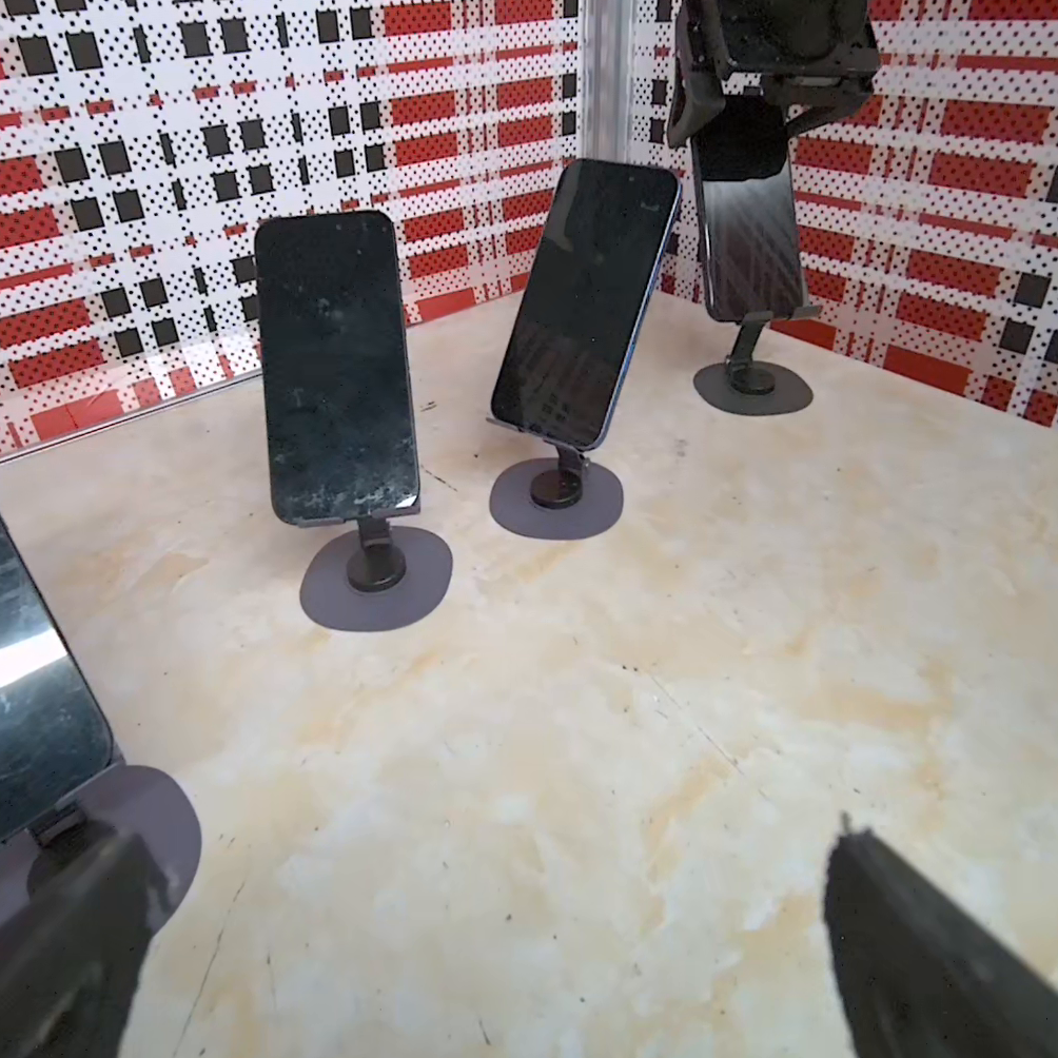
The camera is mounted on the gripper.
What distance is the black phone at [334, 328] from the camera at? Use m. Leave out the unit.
0.352
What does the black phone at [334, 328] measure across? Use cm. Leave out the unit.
7.0
